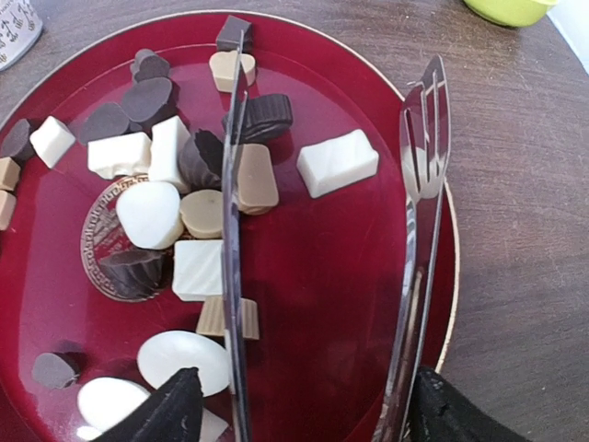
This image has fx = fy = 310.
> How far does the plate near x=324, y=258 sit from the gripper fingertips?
0.061m.
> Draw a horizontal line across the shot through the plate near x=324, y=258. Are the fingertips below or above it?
Below.
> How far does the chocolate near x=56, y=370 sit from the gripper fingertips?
0.122m.
